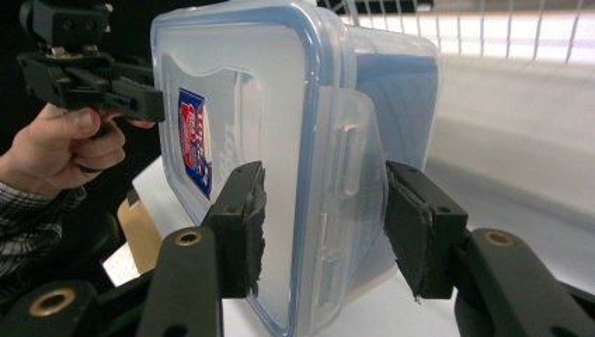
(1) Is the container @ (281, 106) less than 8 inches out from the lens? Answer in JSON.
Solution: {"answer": true}
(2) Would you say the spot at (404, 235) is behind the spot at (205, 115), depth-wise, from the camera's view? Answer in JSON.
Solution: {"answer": false}
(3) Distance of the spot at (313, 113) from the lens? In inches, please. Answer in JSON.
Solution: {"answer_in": 3.2}
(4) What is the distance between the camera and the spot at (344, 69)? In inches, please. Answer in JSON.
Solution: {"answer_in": 3.2}
